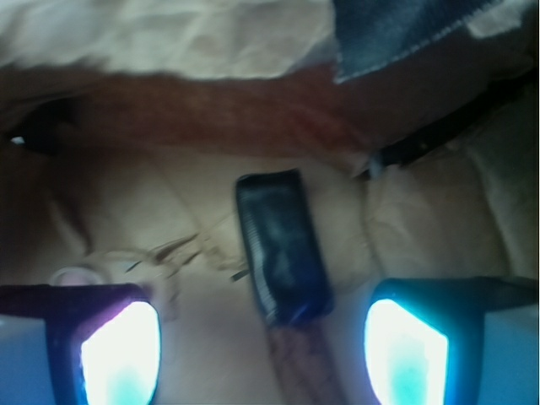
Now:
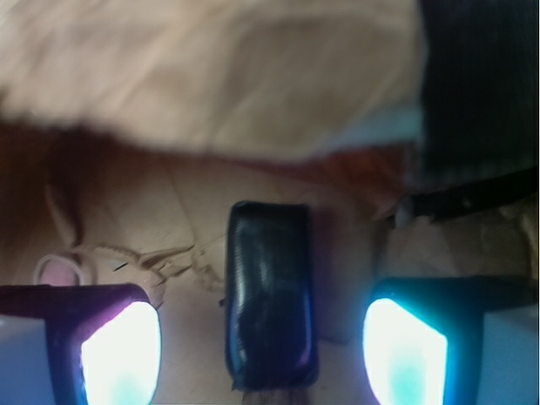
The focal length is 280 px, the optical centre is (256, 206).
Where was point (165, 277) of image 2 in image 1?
[177, 266]
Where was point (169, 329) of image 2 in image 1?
[191, 312]
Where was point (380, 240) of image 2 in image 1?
[360, 195]
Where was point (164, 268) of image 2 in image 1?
[175, 258]
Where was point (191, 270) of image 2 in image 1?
[200, 255]
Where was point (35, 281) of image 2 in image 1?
hidden
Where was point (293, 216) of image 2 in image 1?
[288, 179]
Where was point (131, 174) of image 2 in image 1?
[125, 180]
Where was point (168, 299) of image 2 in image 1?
[183, 286]
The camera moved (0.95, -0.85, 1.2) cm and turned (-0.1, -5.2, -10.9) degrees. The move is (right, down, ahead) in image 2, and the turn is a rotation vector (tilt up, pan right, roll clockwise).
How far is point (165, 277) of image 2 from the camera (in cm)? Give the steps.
Same point in image 1: (177, 266)
Lens distortion: small
With the camera's turn undone = (177, 266) rotated by (0.1, 5.2, 10.9) degrees = (194, 251)
Disparity in x = 194 - 165 = 29 px
Pixels from centre = 194 - 256 = -62 px
Depth = (focal length * move right - pixels from centre * move ahead) / disparity = (280 * 0.95 - (-62) * 1.2) / 29 = (266 - (-74.4)) / 29 = 340.4 / 29 = 11.7 cm
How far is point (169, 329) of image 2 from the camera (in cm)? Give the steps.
Same point in image 1: (191, 312)
Lens distortion: small
With the camera's turn undone = (191, 312) rotated by (0.1, 5.2, 10.9) degrees = (199, 298)
Disparity in y = 298 - 329 = -31 px
Pixels from centre = 298 - 206 = 92 px
Depth = (focal length * move down - pixels from centre * move ahead) / disparity = (280 * (-0.85) - 92 * 1.2) / (-31) = (-238 - 110.4) / (-31) = -348.4 / (-31) = 11.2 cm
